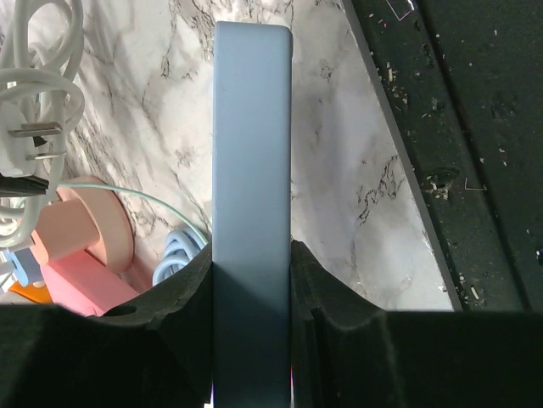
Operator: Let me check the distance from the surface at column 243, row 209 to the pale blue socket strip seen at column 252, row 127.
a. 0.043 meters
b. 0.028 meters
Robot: b. 0.028 meters
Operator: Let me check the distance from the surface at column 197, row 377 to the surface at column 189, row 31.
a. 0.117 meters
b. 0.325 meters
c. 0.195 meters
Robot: c. 0.195 meters
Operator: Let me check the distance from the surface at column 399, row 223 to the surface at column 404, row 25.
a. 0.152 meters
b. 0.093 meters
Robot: b. 0.093 meters
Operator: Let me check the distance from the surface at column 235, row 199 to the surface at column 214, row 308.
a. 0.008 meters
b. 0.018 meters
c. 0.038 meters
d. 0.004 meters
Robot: c. 0.038 meters
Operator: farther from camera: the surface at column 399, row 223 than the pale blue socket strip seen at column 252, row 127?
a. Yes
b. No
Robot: a. Yes
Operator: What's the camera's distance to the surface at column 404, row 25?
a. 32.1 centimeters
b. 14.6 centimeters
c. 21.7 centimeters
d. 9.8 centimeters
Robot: b. 14.6 centimeters
